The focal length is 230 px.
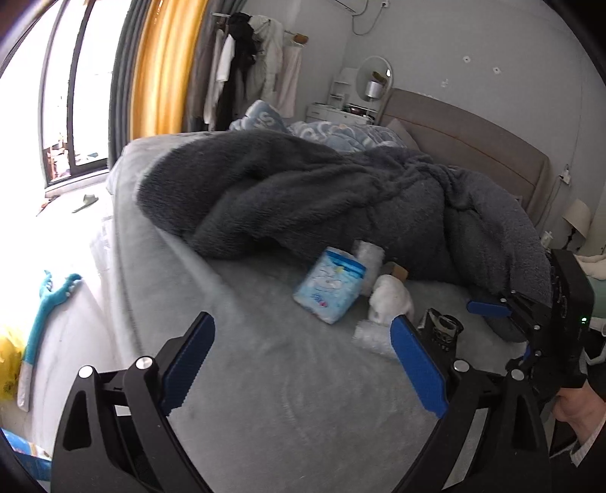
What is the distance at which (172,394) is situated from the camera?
60 millimetres

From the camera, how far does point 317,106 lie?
82.85 inches

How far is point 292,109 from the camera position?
70.47 inches

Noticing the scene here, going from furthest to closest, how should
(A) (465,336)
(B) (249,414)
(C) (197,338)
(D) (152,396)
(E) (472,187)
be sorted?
1. (E) (472,187)
2. (A) (465,336)
3. (B) (249,414)
4. (C) (197,338)
5. (D) (152,396)

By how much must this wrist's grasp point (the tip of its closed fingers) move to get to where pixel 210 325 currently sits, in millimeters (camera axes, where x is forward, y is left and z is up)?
(-25, 45, -2)

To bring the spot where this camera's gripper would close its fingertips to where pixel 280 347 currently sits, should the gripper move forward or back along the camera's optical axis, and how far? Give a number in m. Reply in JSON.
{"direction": "forward", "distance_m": 0.073}

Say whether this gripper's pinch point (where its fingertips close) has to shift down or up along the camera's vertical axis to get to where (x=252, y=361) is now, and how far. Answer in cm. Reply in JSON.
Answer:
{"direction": "down", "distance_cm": 6.1}

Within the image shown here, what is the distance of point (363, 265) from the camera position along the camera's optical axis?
24.7 cm

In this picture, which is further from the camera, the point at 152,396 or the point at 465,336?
the point at 465,336

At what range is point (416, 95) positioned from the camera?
5.093 ft

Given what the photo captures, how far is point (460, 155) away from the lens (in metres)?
1.345

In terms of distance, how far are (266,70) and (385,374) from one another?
2006 mm

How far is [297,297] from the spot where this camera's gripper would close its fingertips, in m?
0.129

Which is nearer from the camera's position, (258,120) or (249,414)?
(249,414)

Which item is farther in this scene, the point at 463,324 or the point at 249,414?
the point at 463,324

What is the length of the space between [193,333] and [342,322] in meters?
0.193

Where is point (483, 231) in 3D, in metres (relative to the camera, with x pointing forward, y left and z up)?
(0.304, -0.305, 0.033)

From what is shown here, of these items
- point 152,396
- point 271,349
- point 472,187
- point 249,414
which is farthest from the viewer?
point 472,187

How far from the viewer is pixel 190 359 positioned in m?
0.080

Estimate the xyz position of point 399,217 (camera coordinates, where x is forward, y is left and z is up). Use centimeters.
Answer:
(31.0, -13.9, 4.9)

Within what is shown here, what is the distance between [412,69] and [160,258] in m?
2.456

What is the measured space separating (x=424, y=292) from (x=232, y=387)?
311mm

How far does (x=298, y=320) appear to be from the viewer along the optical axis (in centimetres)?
24.1

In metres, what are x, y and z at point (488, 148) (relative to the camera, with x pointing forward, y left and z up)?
(1.198, -1.398, 0.770)

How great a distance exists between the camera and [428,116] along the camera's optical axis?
58.59 inches

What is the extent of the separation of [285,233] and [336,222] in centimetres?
6.5

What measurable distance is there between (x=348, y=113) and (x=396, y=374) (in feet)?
7.333
